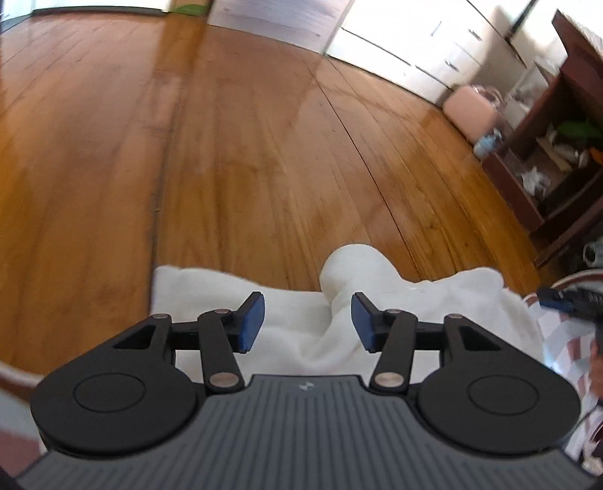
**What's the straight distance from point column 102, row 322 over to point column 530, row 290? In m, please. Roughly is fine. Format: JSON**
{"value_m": 0.85}

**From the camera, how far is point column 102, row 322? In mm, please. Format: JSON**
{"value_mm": 183}

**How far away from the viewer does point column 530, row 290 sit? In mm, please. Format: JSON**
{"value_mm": 547}

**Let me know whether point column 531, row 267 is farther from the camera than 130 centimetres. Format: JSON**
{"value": false}

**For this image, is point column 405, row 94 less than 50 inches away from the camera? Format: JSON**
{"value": true}

